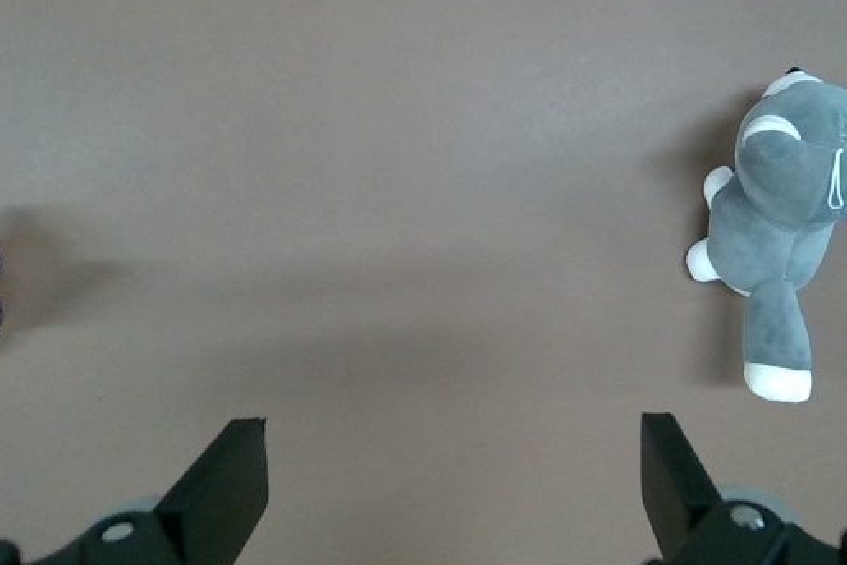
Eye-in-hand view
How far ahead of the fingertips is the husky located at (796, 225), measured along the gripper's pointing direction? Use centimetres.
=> The husky located at (796, 225): 34.0 centimetres.
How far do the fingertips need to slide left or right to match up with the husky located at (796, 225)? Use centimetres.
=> Something like 25.4 centimetres right.
